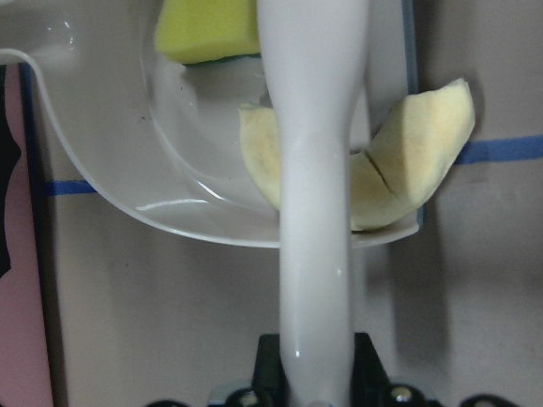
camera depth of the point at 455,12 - 19.2 centimeters.
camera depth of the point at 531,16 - 17.8 centimeters.
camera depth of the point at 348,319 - 12.8 centimeters.
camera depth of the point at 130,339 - 29.4 centimeters.
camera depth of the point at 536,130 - 18.0 centimeters.
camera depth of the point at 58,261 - 32.3 centimeters.
